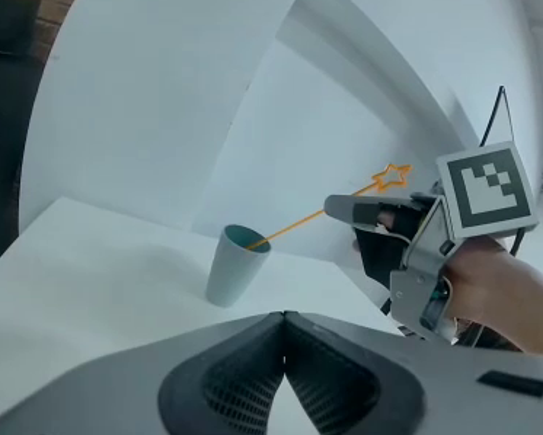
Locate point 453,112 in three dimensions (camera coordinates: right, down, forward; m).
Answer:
(0.756, -0.432, 0.694)

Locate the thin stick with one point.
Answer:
[304, 221]

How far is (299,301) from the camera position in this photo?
1.446ft

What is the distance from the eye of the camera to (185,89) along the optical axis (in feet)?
1.218

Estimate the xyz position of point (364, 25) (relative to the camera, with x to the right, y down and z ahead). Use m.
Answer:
(0.264, -0.548, 0.469)

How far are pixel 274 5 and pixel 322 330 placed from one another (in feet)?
1.813

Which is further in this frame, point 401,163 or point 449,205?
point 401,163

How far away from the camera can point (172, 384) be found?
0.049m

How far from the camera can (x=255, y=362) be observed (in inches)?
3.11

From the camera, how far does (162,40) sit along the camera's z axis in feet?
1.033

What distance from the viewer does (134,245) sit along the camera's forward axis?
36.1cm

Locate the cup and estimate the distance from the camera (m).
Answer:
[236,265], 0.300 m

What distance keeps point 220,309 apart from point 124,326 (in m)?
0.144

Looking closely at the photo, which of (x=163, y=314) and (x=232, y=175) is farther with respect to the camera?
(x=232, y=175)

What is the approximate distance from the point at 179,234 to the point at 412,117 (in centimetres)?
101.1

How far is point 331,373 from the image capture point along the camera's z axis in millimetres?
71

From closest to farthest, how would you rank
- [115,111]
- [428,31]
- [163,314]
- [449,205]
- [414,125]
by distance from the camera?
[449,205]
[163,314]
[115,111]
[428,31]
[414,125]

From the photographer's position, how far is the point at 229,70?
1.253 feet

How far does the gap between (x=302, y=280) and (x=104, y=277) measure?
418 mm
